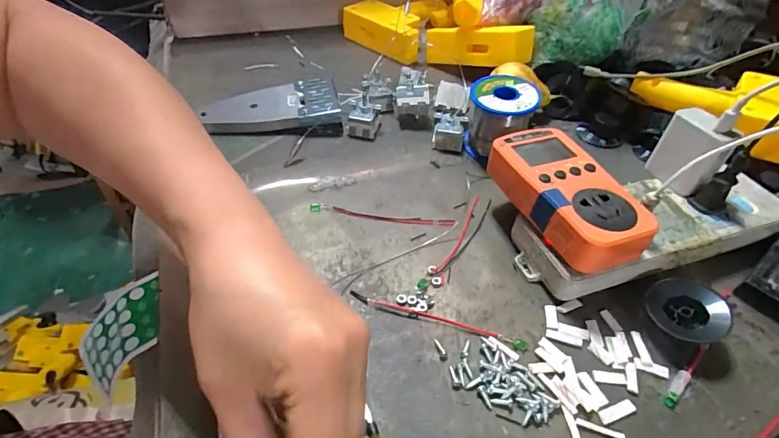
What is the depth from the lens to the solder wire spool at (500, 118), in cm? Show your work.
Edge pixels: (485, 76), (485, 165)
Real span across the view ≈ 9.0 cm
Apparent span = 165 - 76 = 89 px
Focal length ≈ 420 px
Depth = focal length × real span / apparent span = 420 × 9.0 / 89 = 42.5 cm
